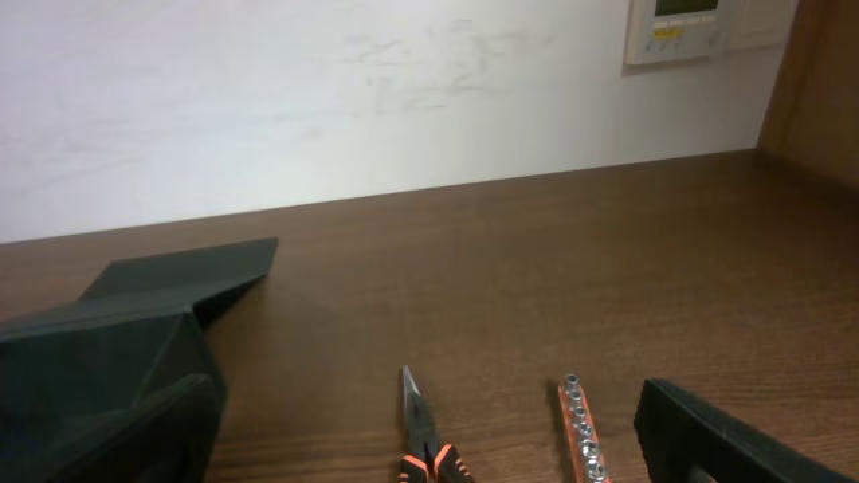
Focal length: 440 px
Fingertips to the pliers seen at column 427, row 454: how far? 199 mm
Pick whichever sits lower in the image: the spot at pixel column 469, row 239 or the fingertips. the fingertips
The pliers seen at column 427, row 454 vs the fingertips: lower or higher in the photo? lower
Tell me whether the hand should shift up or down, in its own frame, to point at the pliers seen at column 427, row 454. down
